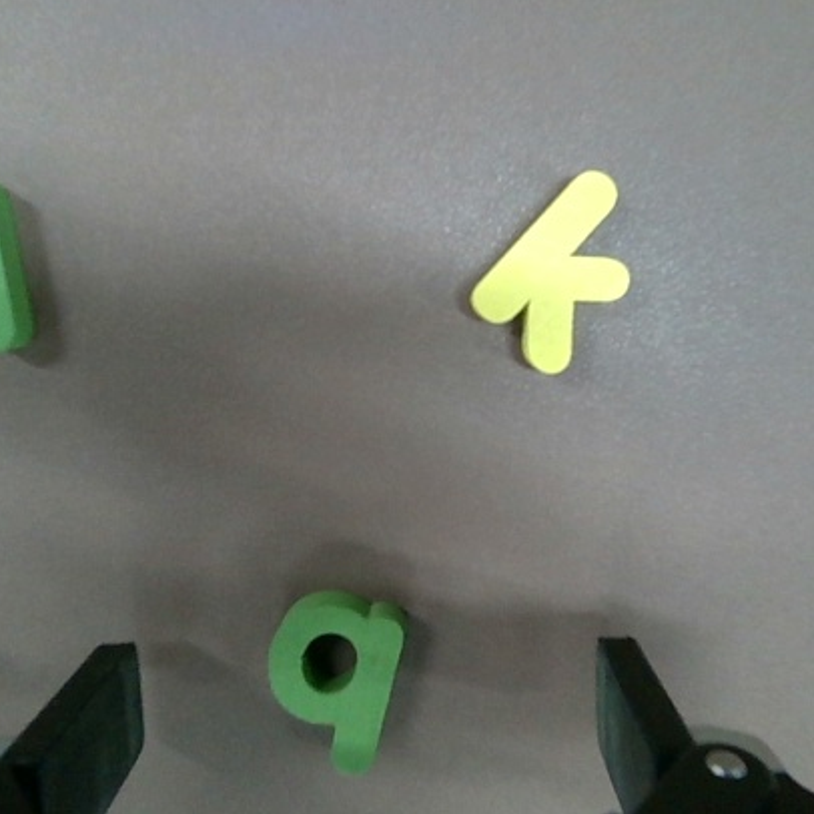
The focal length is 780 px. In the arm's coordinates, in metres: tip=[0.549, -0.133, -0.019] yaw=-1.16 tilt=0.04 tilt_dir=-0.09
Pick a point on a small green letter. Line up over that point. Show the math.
Small green letter: pixel (347, 700)
Where the gripper would land: (370, 654)
Error right in the picture: about -0.004 m
Error up in the picture: about -0.001 m
Picture right, in the arm's axes = (cos(yaw), sin(yaw)) = (cos(-1.16), sin(-1.16)) = (0.399, -0.917)
Picture up, in the arm's axes = (-sin(yaw), cos(yaw)) = (0.917, 0.399)
Move = error right * picture right + error up * picture up = -0.004 * (0.399, -0.917) + (-0.001) * (0.917, 0.399) = (-0.003, 0.003) m
Target = tip + move = (0.549, -0.133) + (-0.003, 0.003) = (0.546, -0.130) m
Distance to move = sqrt((-0.003)^2 + 0.003^2) = 0.004 m
Already lined up (within 0.02 m)? 0.004 < 0.02, so yes
